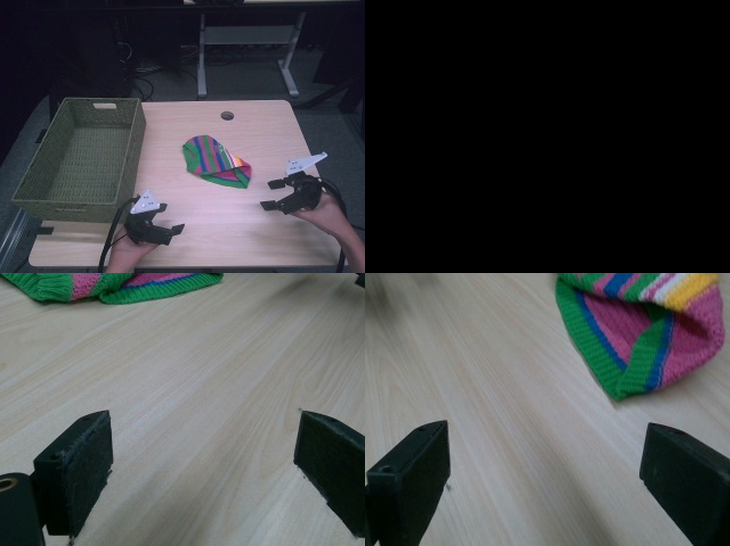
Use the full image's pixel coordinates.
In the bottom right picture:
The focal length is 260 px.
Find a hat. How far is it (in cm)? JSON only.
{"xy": [649, 327], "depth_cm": 19.0}
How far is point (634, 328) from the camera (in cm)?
19.8
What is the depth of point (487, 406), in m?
0.200
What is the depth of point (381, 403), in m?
0.229
